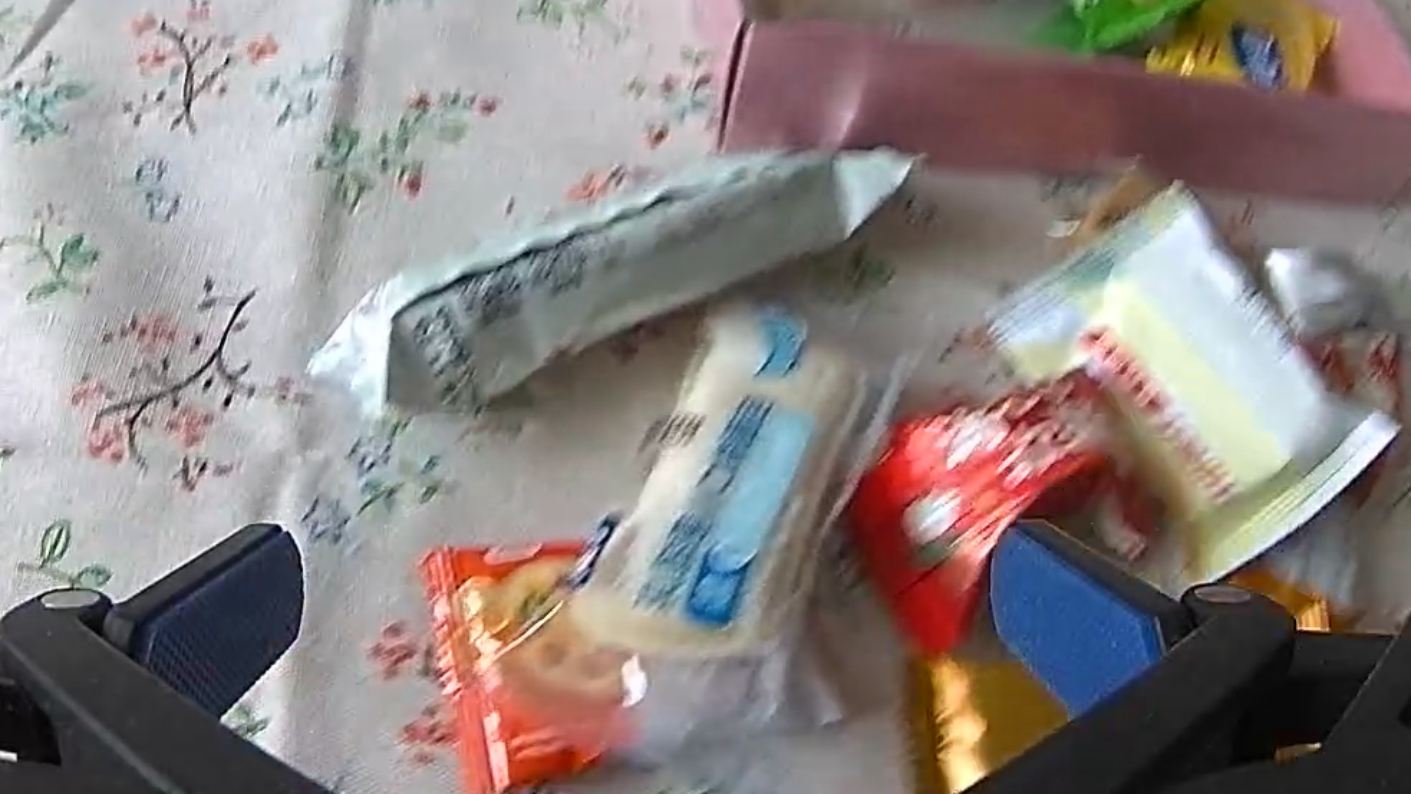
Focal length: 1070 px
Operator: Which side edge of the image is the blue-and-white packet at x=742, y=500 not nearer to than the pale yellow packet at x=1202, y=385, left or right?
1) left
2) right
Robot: 2
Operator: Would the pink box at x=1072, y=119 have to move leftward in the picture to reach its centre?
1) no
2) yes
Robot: 2
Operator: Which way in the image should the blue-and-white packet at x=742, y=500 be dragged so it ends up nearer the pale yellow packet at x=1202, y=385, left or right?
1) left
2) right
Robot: 2
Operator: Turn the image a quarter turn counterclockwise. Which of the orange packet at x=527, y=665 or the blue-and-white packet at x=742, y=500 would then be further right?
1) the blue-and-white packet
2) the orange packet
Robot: 2
